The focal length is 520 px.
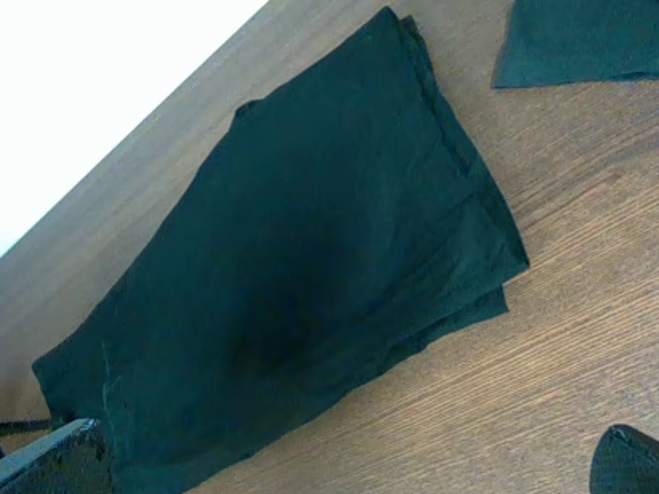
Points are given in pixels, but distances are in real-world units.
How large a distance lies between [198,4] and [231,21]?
0.043 metres

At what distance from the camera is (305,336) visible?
0.422 meters

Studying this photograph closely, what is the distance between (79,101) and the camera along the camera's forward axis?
660mm

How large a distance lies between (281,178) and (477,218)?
199 mm

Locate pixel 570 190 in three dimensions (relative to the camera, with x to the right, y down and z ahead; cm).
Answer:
(15.9, -3.8, 33.7)

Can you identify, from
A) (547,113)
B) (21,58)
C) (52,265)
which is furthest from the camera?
(52,265)

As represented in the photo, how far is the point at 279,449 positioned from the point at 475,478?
161mm

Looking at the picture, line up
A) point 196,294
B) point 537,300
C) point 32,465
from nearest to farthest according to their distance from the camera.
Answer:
point 32,465
point 537,300
point 196,294

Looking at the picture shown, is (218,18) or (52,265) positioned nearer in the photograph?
(218,18)

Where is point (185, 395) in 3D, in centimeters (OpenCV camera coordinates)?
(-13.1, 13.6, 47.6)

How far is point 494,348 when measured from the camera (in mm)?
334

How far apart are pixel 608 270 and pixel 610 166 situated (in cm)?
7.0

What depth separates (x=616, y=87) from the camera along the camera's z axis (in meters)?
0.340

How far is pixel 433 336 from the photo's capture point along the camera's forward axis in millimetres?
360

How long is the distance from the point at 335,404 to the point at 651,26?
0.343m

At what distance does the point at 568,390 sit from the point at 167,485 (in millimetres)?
354

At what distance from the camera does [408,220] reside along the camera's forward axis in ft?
1.295

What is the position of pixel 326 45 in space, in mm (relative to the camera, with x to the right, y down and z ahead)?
(-3, -203, 530)

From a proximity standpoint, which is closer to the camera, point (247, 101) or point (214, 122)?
point (247, 101)

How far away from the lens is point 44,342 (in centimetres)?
67.9

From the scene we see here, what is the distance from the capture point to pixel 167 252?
552 millimetres

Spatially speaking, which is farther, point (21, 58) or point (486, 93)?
point (21, 58)

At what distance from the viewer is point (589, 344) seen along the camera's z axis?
30.1cm
